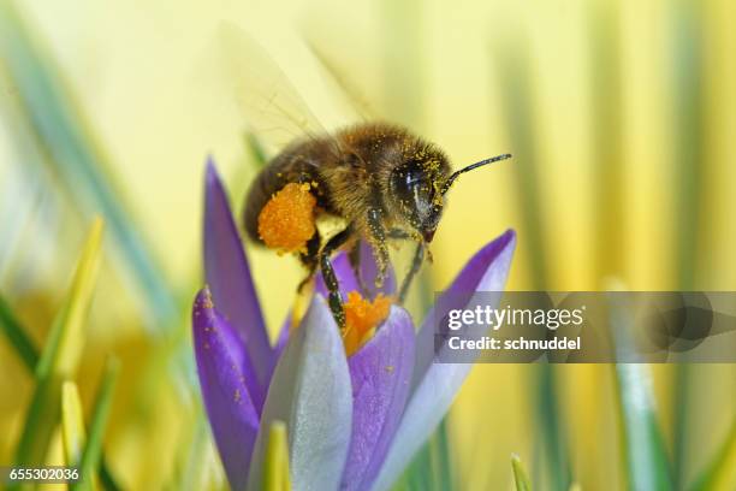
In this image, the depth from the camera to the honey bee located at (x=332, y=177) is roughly 0.072 m.
